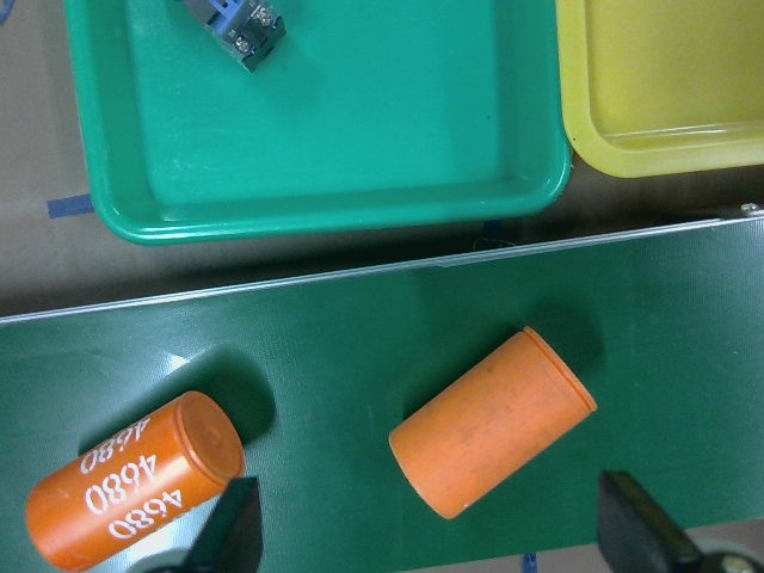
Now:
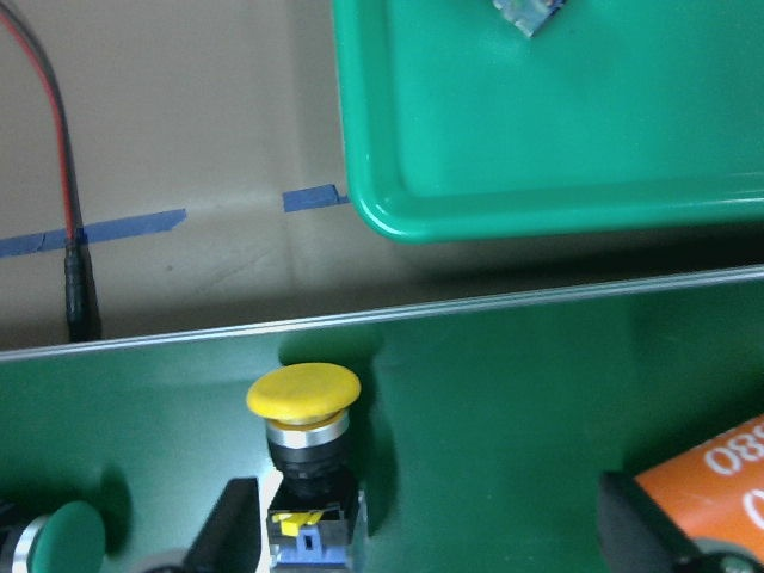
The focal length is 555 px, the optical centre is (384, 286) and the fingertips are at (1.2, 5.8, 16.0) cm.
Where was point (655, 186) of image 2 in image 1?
[354, 196]
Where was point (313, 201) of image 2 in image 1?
[75, 208]
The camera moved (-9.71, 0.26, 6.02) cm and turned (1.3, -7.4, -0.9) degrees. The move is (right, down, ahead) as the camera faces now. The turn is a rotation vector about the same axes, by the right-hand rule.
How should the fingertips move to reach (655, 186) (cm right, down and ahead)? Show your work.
Same point in image 1: (354, 196)
Lens distortion: small
Corrected for the turn = (354, 196) rotated by (-1.3, 7.4, 0.9) degrees = (427, 209)
Parallax in x = 427 - 655 = -228 px
Pixels from centre = 427 - 384 = 43 px
Depth = (focal length * move right - pixels from centre * move ahead) / parallax = (555 * (-9.71) - 43 * 6.02) / (-228) = (-5389.05 - 258.86) / (-228) = -5647.91 / (-228) = 24.8 cm
Right of the camera = (x - centre x) * depth / focal length = (655 - 384) * 24.8 / 555 = 12.1 cm
Down from the camera = (y - centre y) * depth / focal length = (186 - 286) * 24.8 / 555 = -4.5 cm
From the fingertips = (right, down, depth) - fingertips = (12.1, -4.5, 24.8) - (1.2, 5.8, 16.0) = (10.9, -10.3, 8.8) cm
Between the fingers? no
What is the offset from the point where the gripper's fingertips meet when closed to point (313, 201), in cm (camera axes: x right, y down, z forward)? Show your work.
Same point in image 1: (75, 208)
Lens distortion: small
Corrected for the turn = (75, 208) rotated by (-1.3, 7.4, 0.9) degrees = (165, 221)
Parallax in x = 165 - 313 = -148 px
Pixels from centre = 165 - 384 = -219 px
Depth = (focal length * move right - pixels from centre * move ahead) / parallax = (555 * (-9.71) - (-219) * 6.02) / (-148) = (-5389.05 - (-1318.38)) / (-148) = -4070.67 / (-148) = 27.5 cm
Right of the camera = (x - centre x) * depth / focal length = (313 - 384) * 27.5 / 555 = -3.5 cm
Down from the camera = (y - centre y) * depth / focal length = (201 - 286) * 27.5 / 555 = -4.2 cm
From the fingertips = (right, down, depth) - fingertips = (-3.5, -4.2, 27.5) - (1.2, 5.8, 16.0) = (-4.7, -10.0, 11.5) cm
Between the fingers? no
